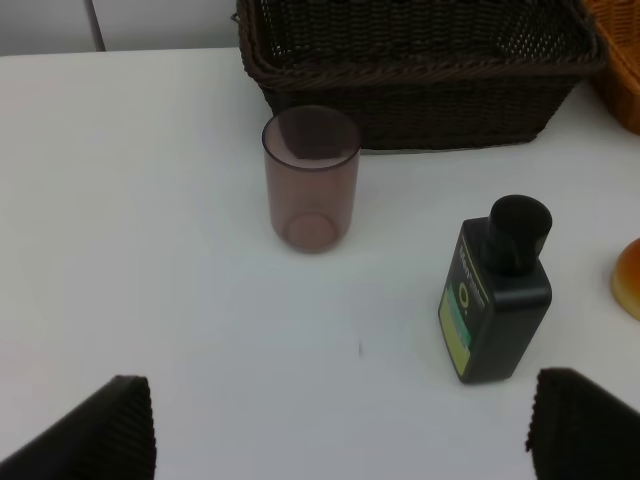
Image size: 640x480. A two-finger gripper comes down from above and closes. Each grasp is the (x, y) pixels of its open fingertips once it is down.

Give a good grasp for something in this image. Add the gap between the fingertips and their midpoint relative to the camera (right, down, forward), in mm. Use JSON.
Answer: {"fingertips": [[444, 266], [574, 246]], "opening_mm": 78, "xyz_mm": [104, 7, 340]}

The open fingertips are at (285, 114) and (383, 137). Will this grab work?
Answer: No

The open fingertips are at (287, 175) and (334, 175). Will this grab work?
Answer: No

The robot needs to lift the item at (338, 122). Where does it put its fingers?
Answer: [[249, 168], [372, 172]]

